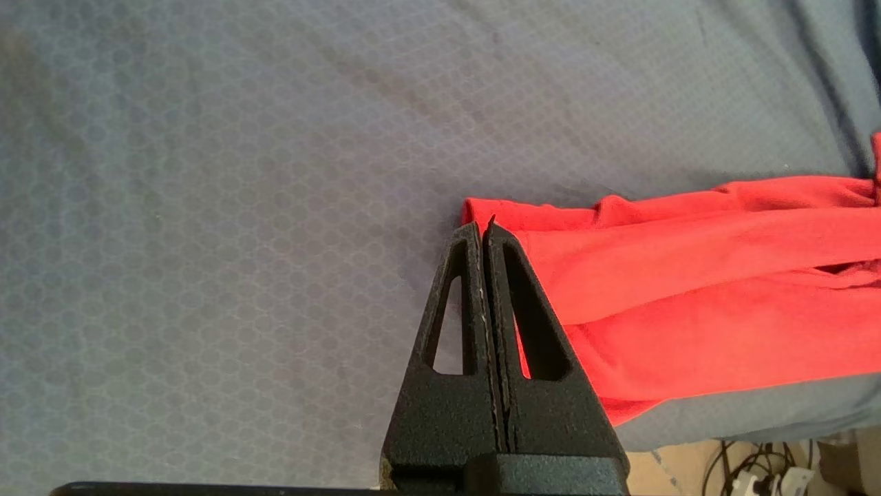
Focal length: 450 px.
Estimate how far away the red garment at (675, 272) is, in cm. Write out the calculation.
Actual size ≈ 12.1 cm
Endpoints: (671, 196), (684, 397)
Size in pixels = √((684 - 671)² + (397 - 196)²) = 201 px
Depth = focal length · actual size / size in pixels = 450 · 12.1 / 201 = 27.1 cm
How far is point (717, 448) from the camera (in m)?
1.039
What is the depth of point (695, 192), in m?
0.277
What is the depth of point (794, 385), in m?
0.354
